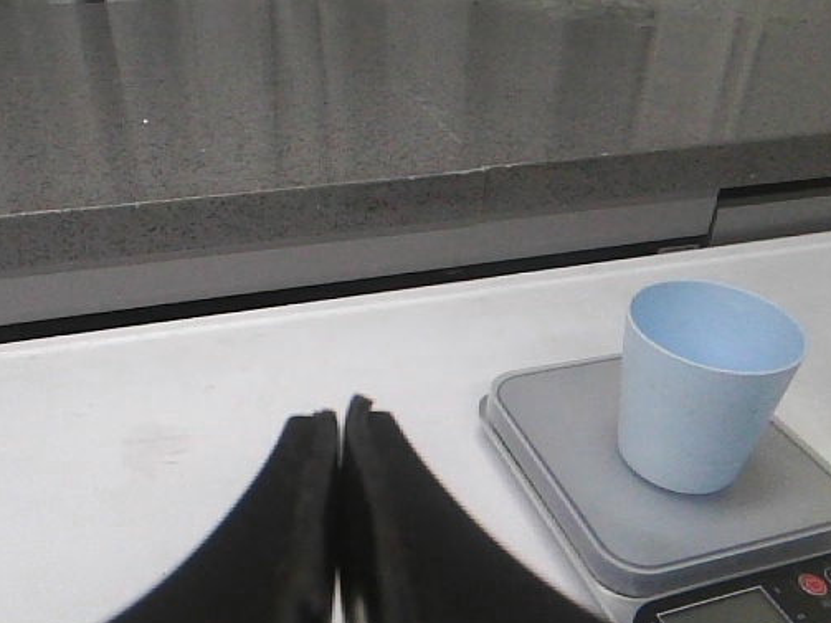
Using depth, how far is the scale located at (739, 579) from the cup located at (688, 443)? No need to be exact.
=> about 65 millimeters
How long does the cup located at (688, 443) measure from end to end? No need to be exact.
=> about 101 millimeters
